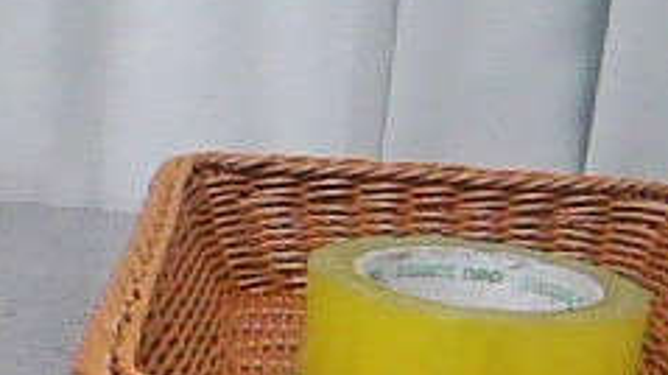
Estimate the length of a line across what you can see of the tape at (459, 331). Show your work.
Actual span ≈ 10.4 cm
Edges: (308, 317), (642, 352)
Span in pixels = sqrt((642 - 308)^2 + (352 - 317)^2) = 336 px
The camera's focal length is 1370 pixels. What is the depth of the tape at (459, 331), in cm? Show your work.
Depth = focal length * actual span / span in pixels = 1370 * 10.4 / 336 = 42.4 cm
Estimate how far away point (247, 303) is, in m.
0.59
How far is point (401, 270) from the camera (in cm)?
47.3
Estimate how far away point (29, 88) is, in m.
0.77
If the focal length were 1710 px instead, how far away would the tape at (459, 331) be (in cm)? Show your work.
Depth = focal length * actual span / span in pixels = 1710 * 10.4 / 336 = 52.9 cm
